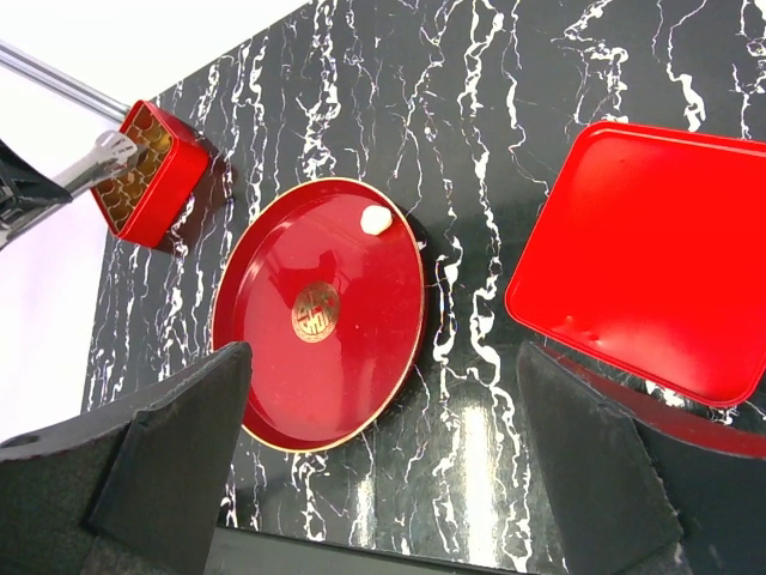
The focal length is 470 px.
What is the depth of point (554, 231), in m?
0.403
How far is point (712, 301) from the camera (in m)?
0.333
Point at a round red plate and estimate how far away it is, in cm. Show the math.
Location: (326, 298)
Endpoints: (275, 447), (362, 185)
Size in pixels = √((362 − 275)² + (447 − 185)²) = 276 px
Real size ≈ 29.7 cm
Distance from the camera = focal length × real size / size in pixels = 470 × 29.7 / 276 = 50.6 cm
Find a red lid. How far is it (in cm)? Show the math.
Location: (642, 270)
Endpoints: (619, 367), (717, 137)
Size in pixels = √((717 − 619)² + (367 − 137)²) = 250 px
Real size ≈ 18.9 cm
Distance from the camera = focal length × real size / size in pixels = 470 × 18.9 / 250 = 35.5 cm
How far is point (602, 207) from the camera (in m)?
0.387
